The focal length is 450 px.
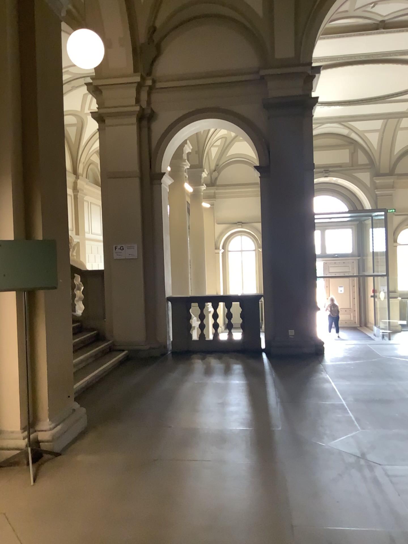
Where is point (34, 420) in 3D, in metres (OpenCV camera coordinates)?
(-1.43, 1.31, 3.81)

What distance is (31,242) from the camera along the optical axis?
3664mm

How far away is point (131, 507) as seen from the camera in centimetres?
290

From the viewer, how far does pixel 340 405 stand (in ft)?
15.4

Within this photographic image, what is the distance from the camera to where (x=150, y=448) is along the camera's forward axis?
3.81 meters

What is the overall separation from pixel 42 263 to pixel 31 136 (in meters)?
1.14

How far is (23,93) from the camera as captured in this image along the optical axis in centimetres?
383

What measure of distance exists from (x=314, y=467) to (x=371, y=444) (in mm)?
684

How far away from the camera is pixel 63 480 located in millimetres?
3285

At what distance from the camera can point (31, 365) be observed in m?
3.76

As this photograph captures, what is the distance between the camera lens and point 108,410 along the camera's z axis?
478 cm

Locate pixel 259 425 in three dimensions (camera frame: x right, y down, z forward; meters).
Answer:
(0.53, 1.50, 4.25)

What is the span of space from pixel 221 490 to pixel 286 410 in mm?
1695

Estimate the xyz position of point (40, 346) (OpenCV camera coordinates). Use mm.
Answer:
(-1359, 671, 3773)

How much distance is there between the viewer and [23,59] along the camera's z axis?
3828mm

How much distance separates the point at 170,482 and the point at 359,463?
1438mm
